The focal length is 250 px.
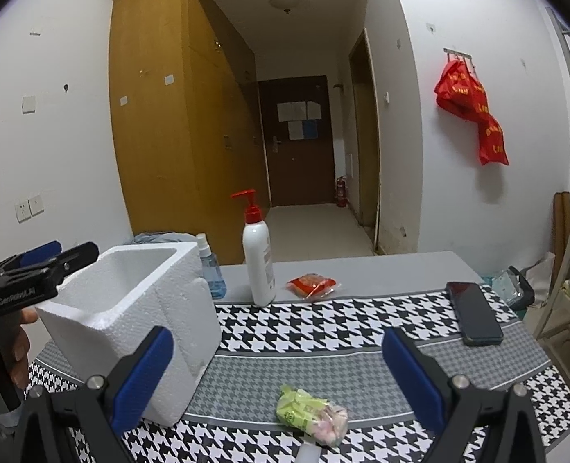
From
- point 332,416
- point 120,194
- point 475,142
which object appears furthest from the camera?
point 120,194

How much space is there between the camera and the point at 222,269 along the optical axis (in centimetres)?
57.7

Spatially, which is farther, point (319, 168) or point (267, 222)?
point (319, 168)

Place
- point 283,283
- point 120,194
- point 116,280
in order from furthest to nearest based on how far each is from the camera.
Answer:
point 120,194, point 283,283, point 116,280

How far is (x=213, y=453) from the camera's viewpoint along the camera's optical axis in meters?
0.17

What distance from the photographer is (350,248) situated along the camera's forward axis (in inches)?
94.06

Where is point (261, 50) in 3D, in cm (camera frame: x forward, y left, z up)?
(319.4, 33.0, 286.8)

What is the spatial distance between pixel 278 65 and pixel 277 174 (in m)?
1.79

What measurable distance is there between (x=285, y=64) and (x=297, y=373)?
4086 millimetres

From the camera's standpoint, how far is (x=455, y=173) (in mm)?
1140

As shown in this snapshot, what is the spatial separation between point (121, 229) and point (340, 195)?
119.64 inches

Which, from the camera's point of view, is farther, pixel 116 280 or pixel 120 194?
pixel 120 194

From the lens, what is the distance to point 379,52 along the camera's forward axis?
142.0cm

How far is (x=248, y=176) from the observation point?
272.1 centimetres

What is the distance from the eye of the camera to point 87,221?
3.663 ft

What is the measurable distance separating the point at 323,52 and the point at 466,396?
4.24m

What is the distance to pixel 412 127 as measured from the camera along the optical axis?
1.22 m

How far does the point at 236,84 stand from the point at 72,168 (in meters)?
1.89

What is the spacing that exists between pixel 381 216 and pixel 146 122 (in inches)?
75.76

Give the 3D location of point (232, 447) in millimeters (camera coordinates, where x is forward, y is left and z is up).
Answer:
(185, 53, -223)

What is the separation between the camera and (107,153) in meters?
1.27

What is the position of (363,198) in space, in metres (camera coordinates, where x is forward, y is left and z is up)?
(2.814, -0.906, 0.396)

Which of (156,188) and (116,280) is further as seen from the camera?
(156,188)
